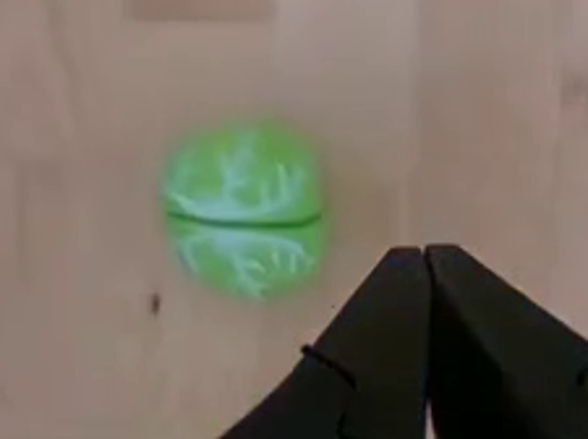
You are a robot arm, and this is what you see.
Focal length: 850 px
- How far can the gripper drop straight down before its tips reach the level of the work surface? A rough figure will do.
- The drop is 7 in.
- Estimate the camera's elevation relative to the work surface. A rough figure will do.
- It's 11 in up.
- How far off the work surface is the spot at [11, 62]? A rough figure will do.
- It's 0 in up.
